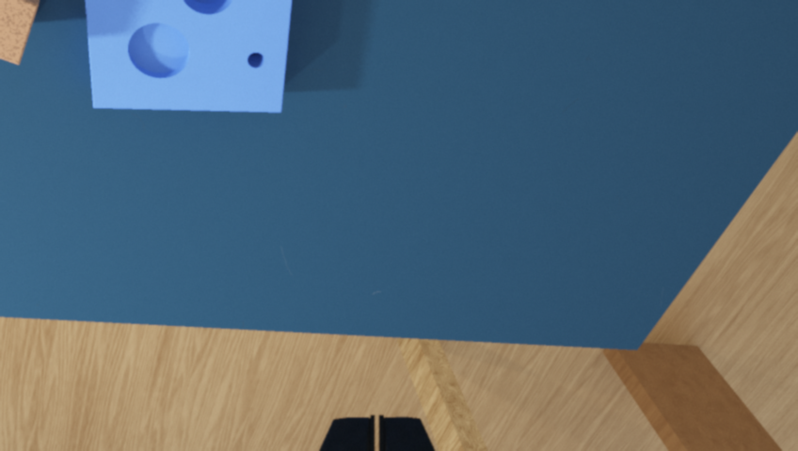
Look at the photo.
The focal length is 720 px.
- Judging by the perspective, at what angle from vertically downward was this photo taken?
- around 42°
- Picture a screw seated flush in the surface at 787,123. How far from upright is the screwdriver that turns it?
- around 0°
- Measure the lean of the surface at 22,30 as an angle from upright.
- around 89°
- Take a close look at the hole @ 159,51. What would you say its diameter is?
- around 3 cm
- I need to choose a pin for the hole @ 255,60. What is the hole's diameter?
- around 1 cm
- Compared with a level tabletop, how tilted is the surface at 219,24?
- around 0°
